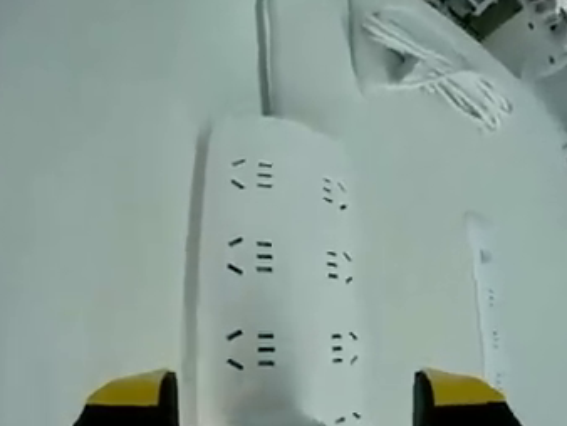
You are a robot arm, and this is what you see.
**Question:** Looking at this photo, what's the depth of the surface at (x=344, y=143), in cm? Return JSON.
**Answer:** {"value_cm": 26.8}

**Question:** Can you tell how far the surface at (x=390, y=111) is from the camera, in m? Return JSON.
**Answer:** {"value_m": 0.317}

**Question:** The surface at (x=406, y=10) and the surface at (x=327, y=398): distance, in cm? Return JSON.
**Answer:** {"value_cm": 39.8}

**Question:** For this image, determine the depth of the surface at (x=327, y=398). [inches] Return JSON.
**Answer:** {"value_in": 6.1}

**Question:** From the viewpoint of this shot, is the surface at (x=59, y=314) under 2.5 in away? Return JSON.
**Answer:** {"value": false}

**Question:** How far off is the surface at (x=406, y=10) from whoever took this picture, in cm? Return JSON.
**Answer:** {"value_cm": 34.7}

